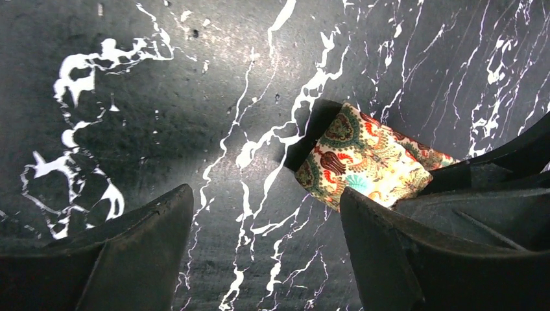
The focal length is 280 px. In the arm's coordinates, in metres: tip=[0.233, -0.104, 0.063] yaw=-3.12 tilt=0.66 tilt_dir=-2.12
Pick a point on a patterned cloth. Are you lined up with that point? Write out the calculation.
Patterned cloth: pixel (365, 158)
Going straight down, the gripper lands at: (237, 161)
Offset right in the picture ≈ 0.070 m
Offset up in the picture ≈ 0.007 m
Picture right, in the arm's axes = (cos(yaw), sin(yaw)) = (cos(-3.12), sin(-3.12)) = (-1.000, -0.022)
Picture up, in the arm's axes = (-sin(yaw), cos(yaw)) = (0.022, -1.000)
Move = offset right × picture right + offset up × picture up = 0.070 × (-1.000, -0.022) + 0.007 × (0.022, -1.000) = (-0.070, -0.009) m
Goal = tip + move = (0.233, -0.104) + (-0.070, -0.009) = (0.163, -0.113) m
Length of the move = √((-0.070)² + (-0.009)²) = 0.071 m
Lined up (within 0.02 m)? 0.071 ≥ 0.02, so no
